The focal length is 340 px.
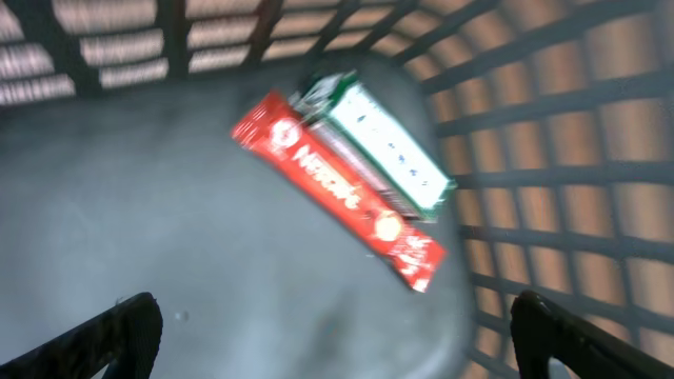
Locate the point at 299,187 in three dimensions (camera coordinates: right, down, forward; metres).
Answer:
(-0.022, -0.001, 0.200)

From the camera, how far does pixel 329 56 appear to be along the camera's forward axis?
194 mm

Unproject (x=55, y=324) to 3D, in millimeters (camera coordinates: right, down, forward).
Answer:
(-129, 61, 155)

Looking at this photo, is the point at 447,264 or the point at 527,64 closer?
the point at 527,64

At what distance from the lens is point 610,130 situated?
0.142m

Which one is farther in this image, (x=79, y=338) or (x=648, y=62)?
(x=648, y=62)

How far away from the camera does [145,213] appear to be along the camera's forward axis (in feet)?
0.553

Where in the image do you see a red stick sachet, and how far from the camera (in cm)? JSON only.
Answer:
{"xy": [348, 195], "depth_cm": 20.3}

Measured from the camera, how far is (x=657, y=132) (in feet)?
0.425

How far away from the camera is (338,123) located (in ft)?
0.586

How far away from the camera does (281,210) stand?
19.6 cm

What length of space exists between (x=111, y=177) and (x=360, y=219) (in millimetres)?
132

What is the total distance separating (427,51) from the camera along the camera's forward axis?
191 millimetres

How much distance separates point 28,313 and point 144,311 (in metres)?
0.113

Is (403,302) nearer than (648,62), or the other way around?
(648,62)

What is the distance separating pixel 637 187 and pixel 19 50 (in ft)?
0.761

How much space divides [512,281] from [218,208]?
179mm

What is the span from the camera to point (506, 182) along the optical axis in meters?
0.191
